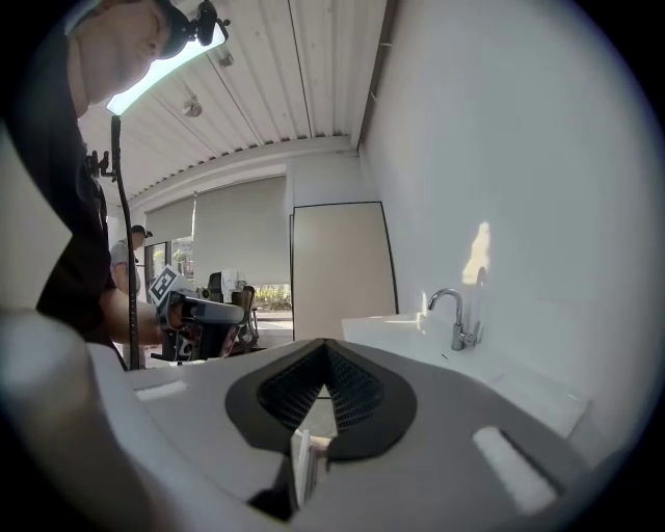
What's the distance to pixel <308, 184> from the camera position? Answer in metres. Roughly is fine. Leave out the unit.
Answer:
1.95
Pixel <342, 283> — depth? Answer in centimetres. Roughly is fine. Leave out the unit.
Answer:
136
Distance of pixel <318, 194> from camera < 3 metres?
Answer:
yes
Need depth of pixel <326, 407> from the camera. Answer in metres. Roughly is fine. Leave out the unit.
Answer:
1.03
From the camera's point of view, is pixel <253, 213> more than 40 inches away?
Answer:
yes
